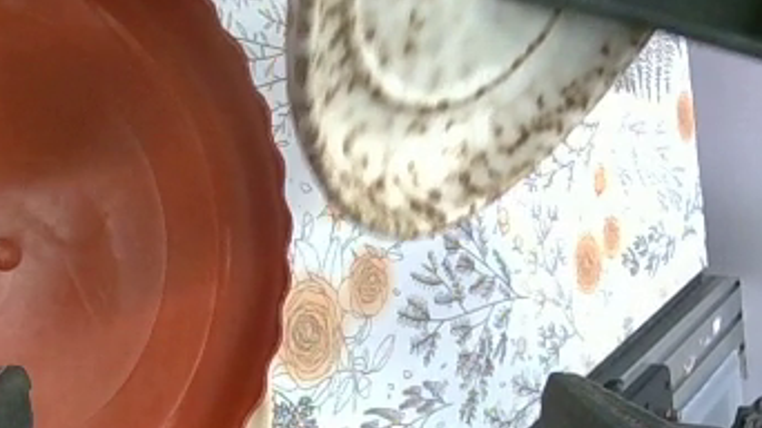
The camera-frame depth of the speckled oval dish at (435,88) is 18.9 centimeters.
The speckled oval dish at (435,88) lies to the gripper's right.
